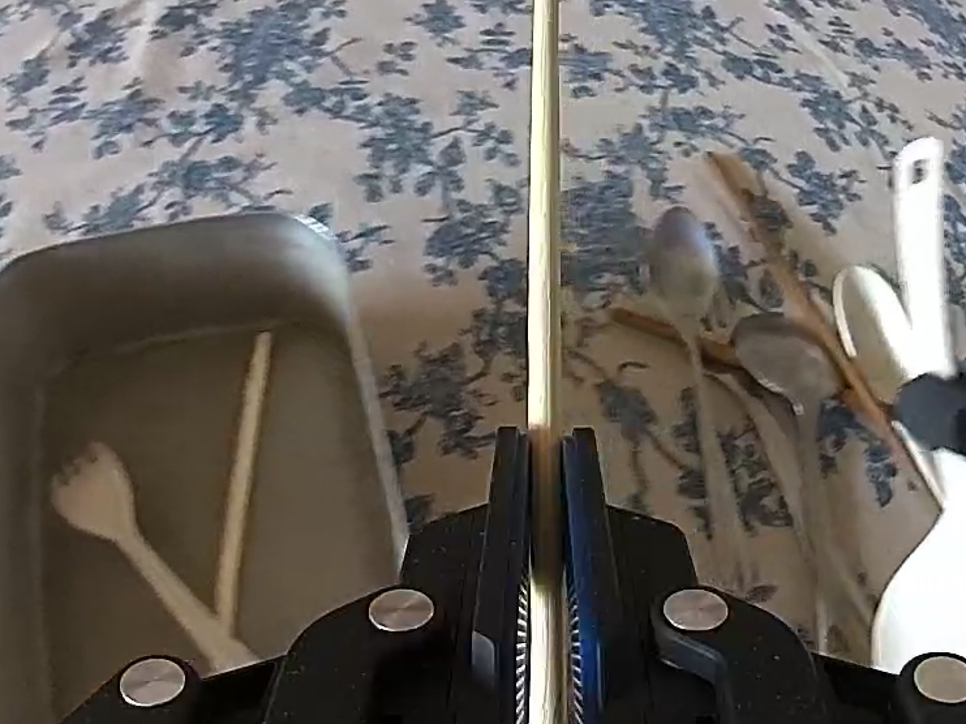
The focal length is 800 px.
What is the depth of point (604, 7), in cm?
45.8
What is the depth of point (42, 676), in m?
0.174
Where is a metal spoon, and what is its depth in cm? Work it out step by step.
Pixel: (681, 257)
Edges: (673, 208), (723, 509)
Size in the image = √((723 − 673)² + (509 − 208)²) = 305 px
Physical size ≈ 11.0 cm
Distance = focal length × physical size ÷ size in the image = 800 × 11.0 ÷ 305 = 28.9 cm
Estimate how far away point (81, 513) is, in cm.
19.6
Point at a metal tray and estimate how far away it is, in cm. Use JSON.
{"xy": [116, 341], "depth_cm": 25.4}
